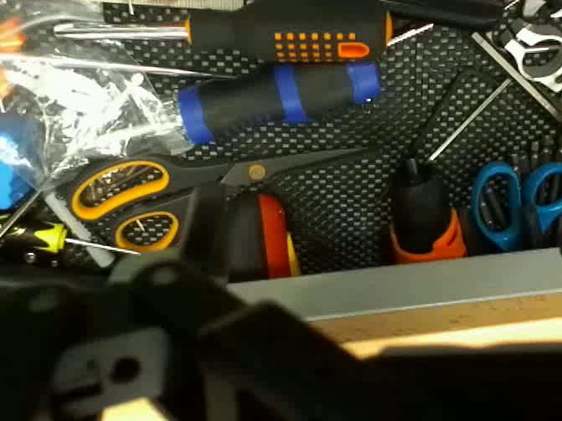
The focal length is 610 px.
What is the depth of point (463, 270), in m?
0.384
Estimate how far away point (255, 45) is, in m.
0.319
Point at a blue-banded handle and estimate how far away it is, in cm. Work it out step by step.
Pixel: (283, 102)
Edge pixels: (180, 116), (379, 74)
Size in pixels = sqrt((379 - 180)^2 + (116 - 74)^2) = 203 px
True size ≈ 11.2 cm
Depth = focal length * true size / size in pixels = 610 * 11.2 / 203 = 33.7 cm
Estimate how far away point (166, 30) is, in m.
0.324
